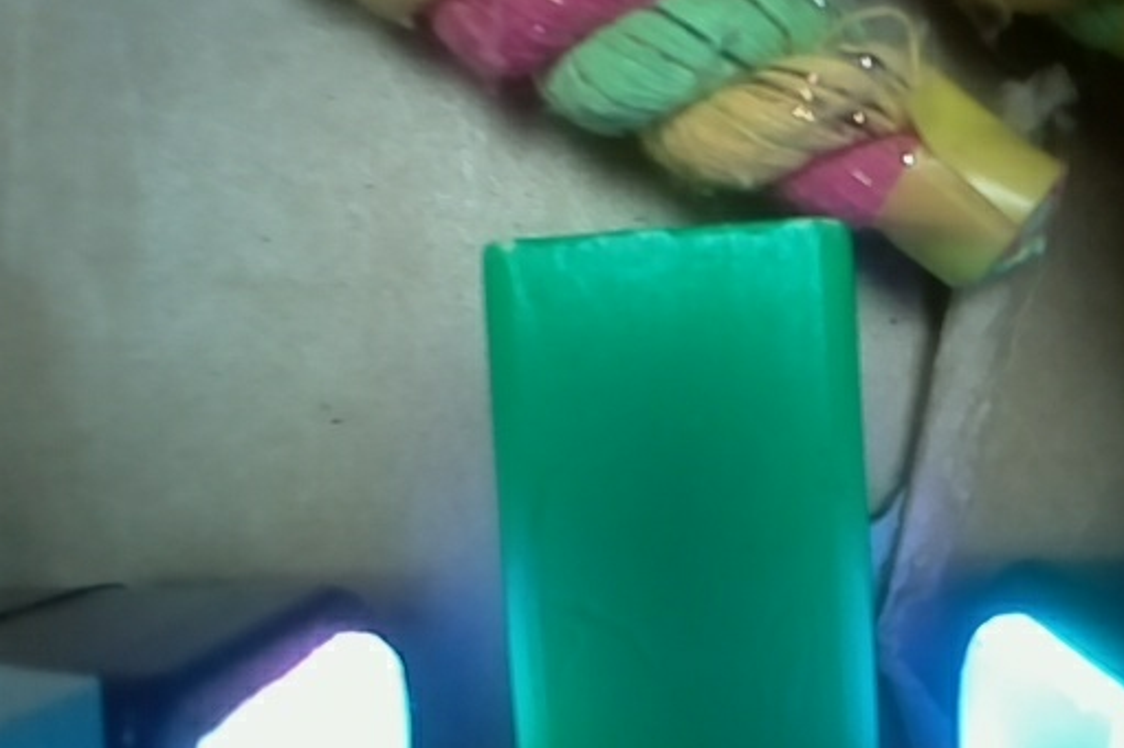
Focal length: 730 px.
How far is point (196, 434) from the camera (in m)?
0.07
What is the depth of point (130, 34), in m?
0.07
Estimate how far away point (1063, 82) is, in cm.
6.3
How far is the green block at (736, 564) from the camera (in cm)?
5.6
